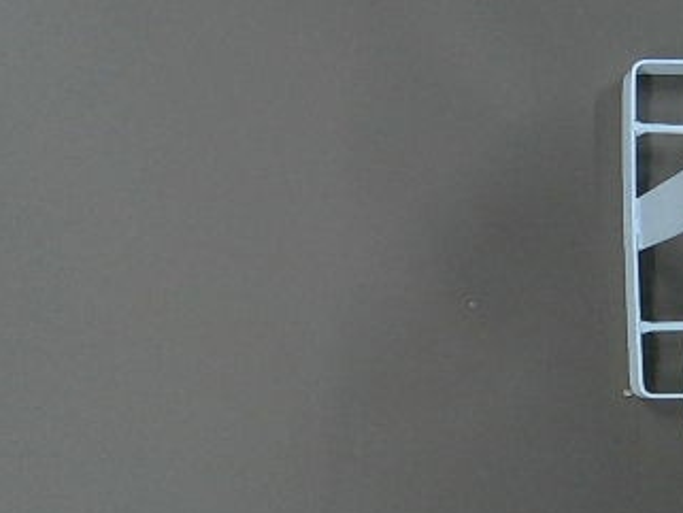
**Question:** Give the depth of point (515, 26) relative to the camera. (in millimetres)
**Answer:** ~404 millimeters

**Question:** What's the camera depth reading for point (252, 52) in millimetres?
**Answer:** ~405 millimeters

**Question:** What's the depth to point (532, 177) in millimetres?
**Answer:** ~397 millimeters

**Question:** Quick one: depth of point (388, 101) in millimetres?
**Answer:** ~402 millimeters

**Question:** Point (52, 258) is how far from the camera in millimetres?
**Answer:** ~399 millimeters

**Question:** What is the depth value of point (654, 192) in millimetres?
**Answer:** ~357 millimeters

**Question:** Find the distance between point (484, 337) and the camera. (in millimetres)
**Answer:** ~390 millimeters

